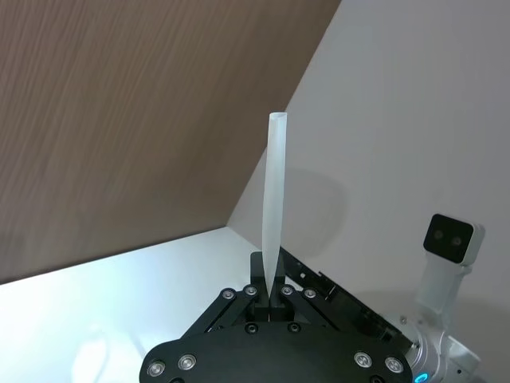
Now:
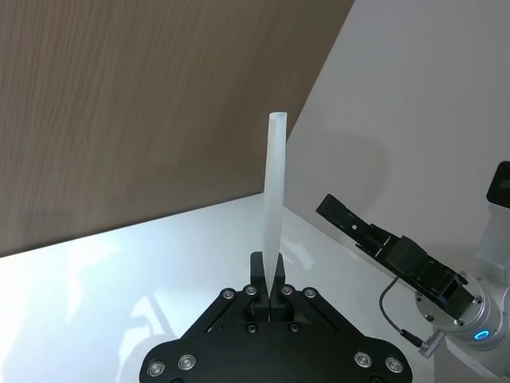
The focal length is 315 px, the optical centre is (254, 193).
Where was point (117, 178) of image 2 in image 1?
[76, 214]
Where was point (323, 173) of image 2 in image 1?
[286, 208]
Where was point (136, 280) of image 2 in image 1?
[89, 321]
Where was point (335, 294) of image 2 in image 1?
hidden
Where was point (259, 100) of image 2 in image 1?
[225, 138]
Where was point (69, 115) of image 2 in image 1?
[28, 153]
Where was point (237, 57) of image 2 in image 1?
[204, 100]
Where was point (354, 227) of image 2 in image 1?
[302, 275]
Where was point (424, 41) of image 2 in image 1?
[377, 92]
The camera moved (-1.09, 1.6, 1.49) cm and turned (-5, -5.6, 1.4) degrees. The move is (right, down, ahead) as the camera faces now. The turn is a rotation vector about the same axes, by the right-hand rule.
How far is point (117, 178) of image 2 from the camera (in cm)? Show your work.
In image 1: (76, 214)
Lens distortion: small
Without the rotation = (76, 214) rotated by (5, 5.6, -1.4) degrees = (115, 190)
Disparity in y = 190 - 178 = 12 px
Pixels from centre = 190 - 193 = -3 px
Depth = (focal length * move down - pixels from centre * move ahead) / disparity = (315 * 1.6 - (-3) * 1.49) / 12 = (504 - (-4.47)) / 12 = 508.47 / 12 = 42.4 cm
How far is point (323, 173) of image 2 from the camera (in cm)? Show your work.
In image 1: (286, 208)
Lens distortion: small
Without the rotation = (286, 208) rotated by (5, 5.6, -1.4) degrees = (318, 179)
Disparity in y = 179 - 173 = 6 px, too small to triangulate
Depth by eye ≈ 78.5 cm
